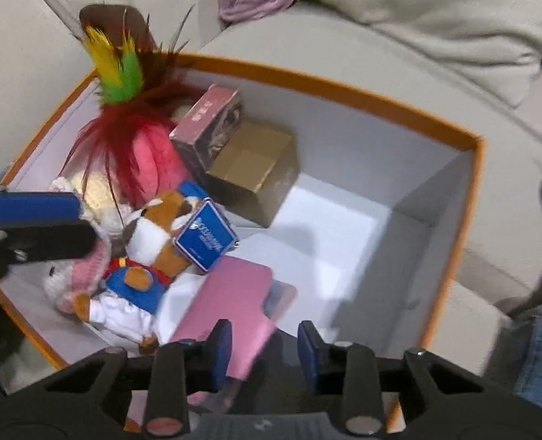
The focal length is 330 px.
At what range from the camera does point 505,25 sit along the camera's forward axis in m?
0.263

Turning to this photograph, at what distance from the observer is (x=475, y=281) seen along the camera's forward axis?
0.807 feet

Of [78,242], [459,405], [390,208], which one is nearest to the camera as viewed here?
[459,405]

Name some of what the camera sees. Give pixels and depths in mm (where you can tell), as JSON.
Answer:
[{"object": "feather toy", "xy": [121, 74]}, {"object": "box floor", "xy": [344, 242], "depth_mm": 268}, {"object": "gold carton", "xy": [257, 169], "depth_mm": 247}, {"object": "flat pink case", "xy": [230, 305]}, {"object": "maroon carton", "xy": [210, 119], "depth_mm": 240}]

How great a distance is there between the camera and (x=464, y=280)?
0.817ft

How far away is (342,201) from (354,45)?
20.8 cm

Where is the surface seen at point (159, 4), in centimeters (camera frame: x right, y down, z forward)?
(-15.4, -31.1, 40.0)

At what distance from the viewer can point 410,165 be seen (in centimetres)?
21.6

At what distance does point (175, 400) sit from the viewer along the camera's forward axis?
6.3 centimetres

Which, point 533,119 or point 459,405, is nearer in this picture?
point 459,405

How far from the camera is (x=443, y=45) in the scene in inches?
12.12

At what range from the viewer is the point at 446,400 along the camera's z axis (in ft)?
0.189

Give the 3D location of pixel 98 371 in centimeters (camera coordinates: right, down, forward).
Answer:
(-4.6, 3.9, 7.5)

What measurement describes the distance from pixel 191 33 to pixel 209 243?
37.3 centimetres

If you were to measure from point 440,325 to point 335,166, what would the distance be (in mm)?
148

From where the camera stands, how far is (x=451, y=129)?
0.170 m

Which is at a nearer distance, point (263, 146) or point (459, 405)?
point (459, 405)

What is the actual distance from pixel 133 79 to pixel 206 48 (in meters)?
0.247
